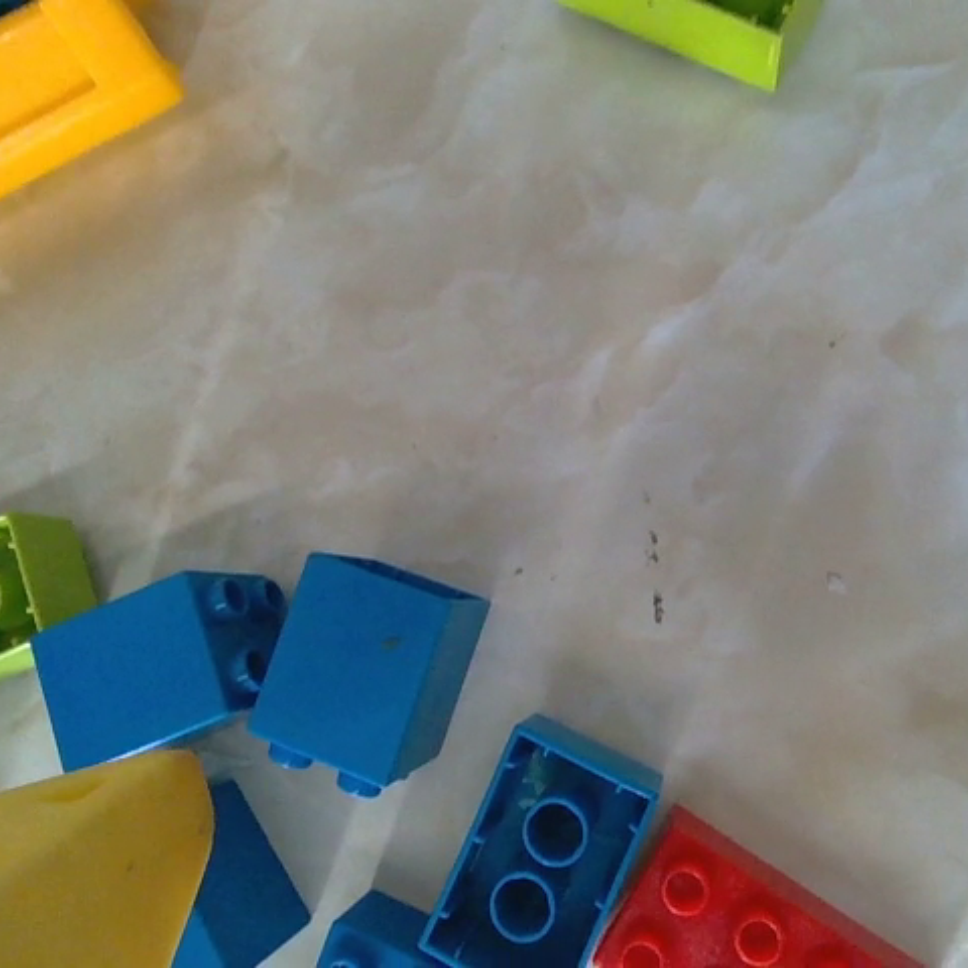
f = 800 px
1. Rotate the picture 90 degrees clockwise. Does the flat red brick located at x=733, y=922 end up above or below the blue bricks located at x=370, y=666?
below
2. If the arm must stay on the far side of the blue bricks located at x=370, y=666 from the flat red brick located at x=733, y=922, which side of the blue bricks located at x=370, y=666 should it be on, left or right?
left
